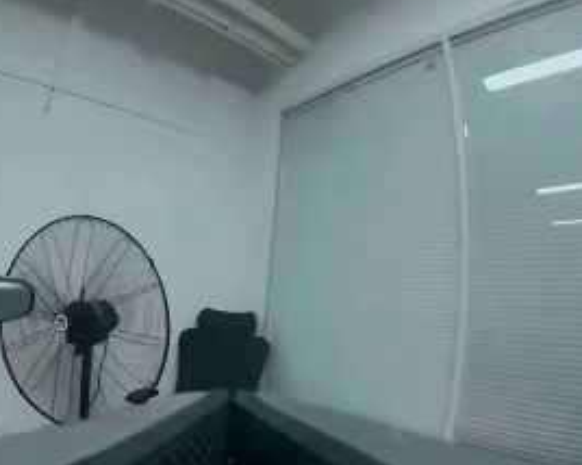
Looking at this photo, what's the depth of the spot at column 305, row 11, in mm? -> 2076 millimeters.
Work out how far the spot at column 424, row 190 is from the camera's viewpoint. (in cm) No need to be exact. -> 135 centimeters.
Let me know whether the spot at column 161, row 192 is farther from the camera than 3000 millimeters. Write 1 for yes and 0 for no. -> 0
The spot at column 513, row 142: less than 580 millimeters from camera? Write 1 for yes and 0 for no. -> 0
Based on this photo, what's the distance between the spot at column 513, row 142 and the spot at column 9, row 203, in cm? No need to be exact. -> 216 centimeters.
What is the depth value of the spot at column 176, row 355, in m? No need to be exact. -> 1.74 meters.
